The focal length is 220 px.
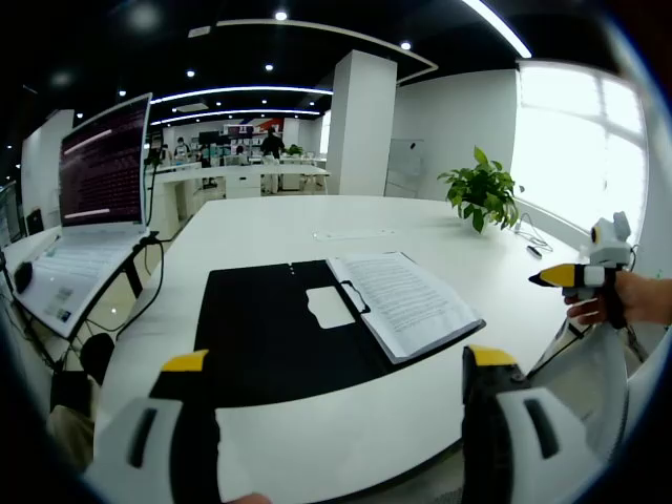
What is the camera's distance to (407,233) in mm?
755

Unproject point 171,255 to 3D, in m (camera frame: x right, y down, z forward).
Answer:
(-0.452, 0.010, 0.475)

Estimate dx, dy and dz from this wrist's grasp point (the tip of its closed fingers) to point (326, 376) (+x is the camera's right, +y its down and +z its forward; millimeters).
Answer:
(-19, 100, 134)

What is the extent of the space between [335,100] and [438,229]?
115.20 inches

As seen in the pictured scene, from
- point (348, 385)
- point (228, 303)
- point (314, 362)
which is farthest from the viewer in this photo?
point (228, 303)

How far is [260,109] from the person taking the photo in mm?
5465

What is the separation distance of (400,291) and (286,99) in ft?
23.224

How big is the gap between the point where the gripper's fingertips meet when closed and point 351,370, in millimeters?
176

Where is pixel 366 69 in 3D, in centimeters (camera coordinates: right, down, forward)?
(39.3, -250.3, 225.2)

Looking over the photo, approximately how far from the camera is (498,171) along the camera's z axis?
756 mm

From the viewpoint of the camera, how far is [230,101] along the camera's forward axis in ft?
15.473

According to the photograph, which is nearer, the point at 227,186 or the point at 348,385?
the point at 348,385

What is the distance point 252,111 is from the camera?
5499mm

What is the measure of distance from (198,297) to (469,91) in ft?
11.620

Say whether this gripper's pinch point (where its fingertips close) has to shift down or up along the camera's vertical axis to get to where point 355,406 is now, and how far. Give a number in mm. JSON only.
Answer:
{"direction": "down", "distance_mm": 123}

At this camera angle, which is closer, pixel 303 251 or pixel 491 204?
pixel 303 251

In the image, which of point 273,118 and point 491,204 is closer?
point 491,204

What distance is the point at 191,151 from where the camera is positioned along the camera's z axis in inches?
173.30

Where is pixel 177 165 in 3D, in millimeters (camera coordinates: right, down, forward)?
(-3897, -2107, 4022)

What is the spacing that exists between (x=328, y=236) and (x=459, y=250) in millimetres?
436

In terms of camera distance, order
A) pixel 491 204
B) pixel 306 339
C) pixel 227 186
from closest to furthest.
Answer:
pixel 306 339 → pixel 491 204 → pixel 227 186

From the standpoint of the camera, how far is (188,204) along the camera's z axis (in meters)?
2.763

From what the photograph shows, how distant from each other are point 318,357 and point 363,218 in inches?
25.76

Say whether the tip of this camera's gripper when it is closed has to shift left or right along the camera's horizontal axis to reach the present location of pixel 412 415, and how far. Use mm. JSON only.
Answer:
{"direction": "right", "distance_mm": 84}

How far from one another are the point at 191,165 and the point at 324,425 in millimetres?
5473

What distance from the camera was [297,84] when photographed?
421.9 cm

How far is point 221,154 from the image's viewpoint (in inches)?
182.00
